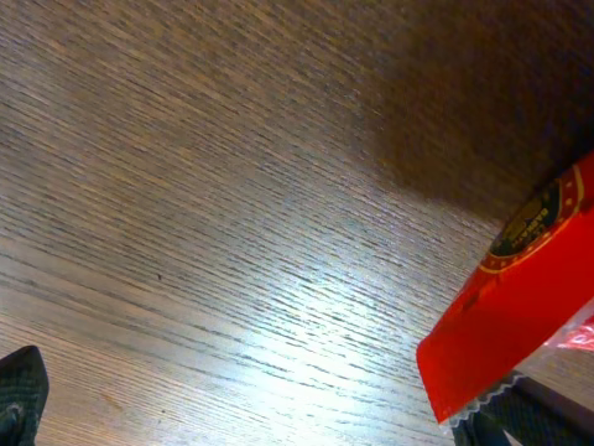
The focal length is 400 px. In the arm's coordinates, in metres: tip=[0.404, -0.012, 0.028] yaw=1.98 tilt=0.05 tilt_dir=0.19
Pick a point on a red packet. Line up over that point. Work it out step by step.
Red packet: pixel (542, 297)
Where the gripper would land: (245, 271)
Offset right in the picture ~ 0.055 m
Offset up in the picture ~ 0.029 m (as if seen from straight overhead; perspective puts the point's pixel below the landing spot)
Picture right, in the arm's axes = (cos(yaw), sin(yaw)) = (cos(1.98), sin(1.98)) = (-0.398, 0.917)
Picture up, in the arm's axes = (-sin(yaw), cos(yaw)) = (-0.917, -0.398)
Move = offset right * picture right + offset up * picture up = 0.055 * (-0.398, 0.917) + 0.029 * (-0.917, -0.398) = (-0.048, 0.039) m
New position = tip + move = (0.404, -0.012) + (-0.048, 0.039) = (0.356, 0.027) m
Length of the move = sqrt((-0.048)**2 + 0.039**2) = 0.062 m
Lined up before moving (within 0.02 m)? 0.062 >= 0.02, so no
